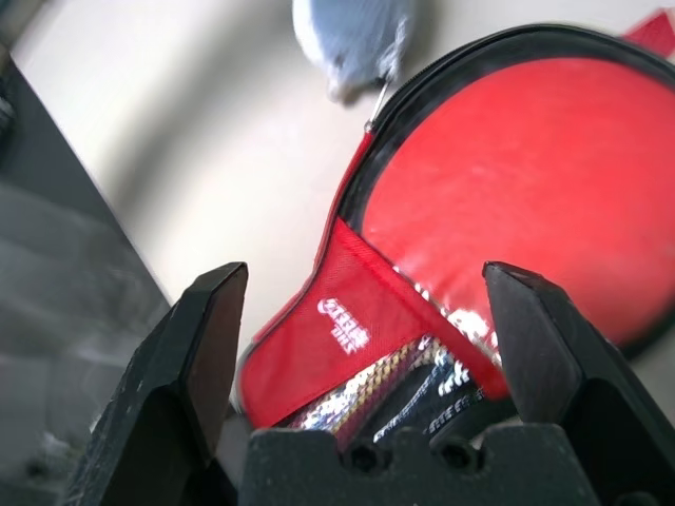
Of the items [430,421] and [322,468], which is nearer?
[322,468]

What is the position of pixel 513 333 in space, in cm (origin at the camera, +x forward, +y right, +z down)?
(10.5, 4.6, 2.1)

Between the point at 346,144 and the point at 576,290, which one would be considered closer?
the point at 576,290

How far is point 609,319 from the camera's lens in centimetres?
17.4

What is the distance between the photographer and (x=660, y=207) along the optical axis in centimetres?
17.5

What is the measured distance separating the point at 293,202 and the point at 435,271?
0.370ft

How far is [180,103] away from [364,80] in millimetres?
196

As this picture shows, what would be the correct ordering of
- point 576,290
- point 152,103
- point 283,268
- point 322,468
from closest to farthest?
point 322,468 < point 576,290 < point 283,268 < point 152,103

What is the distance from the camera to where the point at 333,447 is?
2.41 inches

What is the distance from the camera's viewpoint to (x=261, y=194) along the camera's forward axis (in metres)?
0.30

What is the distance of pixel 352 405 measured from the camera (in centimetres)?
21.4

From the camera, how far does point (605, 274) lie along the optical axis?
0.18 meters

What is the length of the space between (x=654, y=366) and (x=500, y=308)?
0.11 m

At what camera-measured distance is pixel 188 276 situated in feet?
1.02

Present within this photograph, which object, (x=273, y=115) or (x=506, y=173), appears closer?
(x=506, y=173)

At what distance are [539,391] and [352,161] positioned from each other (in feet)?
0.62

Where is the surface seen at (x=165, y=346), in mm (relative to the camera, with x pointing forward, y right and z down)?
(87, -35, 20)

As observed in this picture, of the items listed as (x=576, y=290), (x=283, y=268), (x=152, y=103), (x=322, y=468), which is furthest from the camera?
(x=152, y=103)

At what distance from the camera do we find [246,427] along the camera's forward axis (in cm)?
24.4

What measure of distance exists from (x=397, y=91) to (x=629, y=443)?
239 mm

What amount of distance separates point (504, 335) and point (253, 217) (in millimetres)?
217

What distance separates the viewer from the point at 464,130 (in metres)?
0.23

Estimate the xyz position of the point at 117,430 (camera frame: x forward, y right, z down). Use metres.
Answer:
(0.069, -0.036, 0.030)
